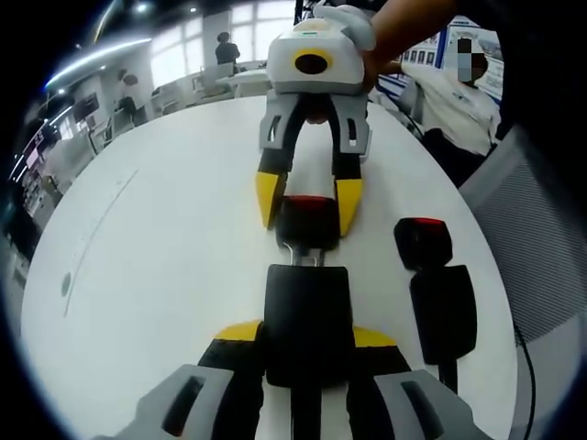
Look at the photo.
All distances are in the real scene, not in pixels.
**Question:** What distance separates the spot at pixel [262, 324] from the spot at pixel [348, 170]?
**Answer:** 13.1 centimeters

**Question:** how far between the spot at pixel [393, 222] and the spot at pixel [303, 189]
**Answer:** 10.4 centimeters

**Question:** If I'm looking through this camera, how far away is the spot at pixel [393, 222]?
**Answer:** 18.4 centimeters

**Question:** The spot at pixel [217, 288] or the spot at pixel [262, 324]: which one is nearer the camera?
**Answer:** the spot at pixel [262, 324]

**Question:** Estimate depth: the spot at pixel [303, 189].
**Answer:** 20.9 centimeters

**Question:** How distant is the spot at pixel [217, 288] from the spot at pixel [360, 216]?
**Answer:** 14.6 centimeters

